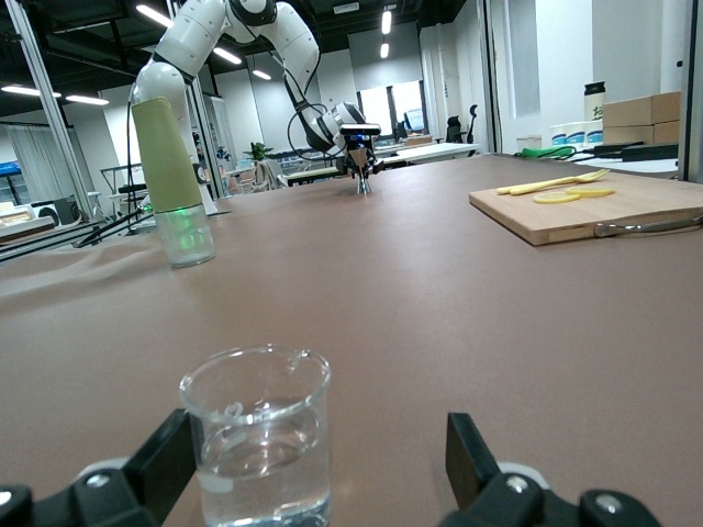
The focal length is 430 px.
Operator: What lateral offset separates the cup at (253,400) from the gripper's fingertips?
A. left: 0.03 m B. right: 0.03 m
Robot: A
Operator: What forward advance puts the fingertips level with the cup at (253,400)?
Robot: 0.01 m
